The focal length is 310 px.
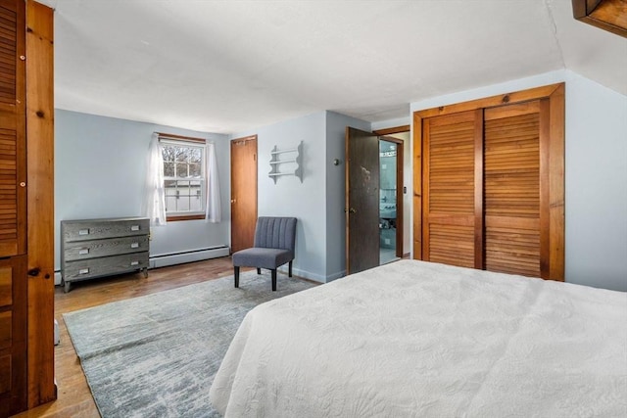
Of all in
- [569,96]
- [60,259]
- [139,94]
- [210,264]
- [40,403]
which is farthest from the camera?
[210,264]

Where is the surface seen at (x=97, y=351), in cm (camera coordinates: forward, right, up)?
(230, -161, -107)

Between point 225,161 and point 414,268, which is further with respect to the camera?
point 225,161

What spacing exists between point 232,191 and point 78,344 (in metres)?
3.62

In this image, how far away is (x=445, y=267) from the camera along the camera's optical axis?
2.11 meters

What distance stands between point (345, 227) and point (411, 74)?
7.18 feet

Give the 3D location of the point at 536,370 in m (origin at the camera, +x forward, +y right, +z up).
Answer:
(0.86, 0.62, -0.45)

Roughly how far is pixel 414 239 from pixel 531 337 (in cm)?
258

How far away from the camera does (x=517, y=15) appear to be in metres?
1.84

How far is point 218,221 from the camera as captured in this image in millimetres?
5641

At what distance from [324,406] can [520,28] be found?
2438 millimetres

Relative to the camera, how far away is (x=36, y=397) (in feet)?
5.66

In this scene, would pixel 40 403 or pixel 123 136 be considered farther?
pixel 123 136

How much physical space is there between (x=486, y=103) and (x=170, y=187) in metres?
4.69

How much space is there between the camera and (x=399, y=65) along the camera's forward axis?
8.37 ft

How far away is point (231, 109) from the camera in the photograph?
155 inches

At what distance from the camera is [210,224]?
5.62 metres

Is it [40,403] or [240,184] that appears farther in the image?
[240,184]

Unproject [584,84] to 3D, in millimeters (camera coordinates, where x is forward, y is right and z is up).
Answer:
(2547, 2240, 1029)

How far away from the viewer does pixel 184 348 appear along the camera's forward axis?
7.71 feet

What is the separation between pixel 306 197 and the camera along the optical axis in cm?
430

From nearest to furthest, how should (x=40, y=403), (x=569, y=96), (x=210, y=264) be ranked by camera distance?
(x=40, y=403) < (x=569, y=96) < (x=210, y=264)

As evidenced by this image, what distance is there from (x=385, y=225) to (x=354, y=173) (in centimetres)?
255
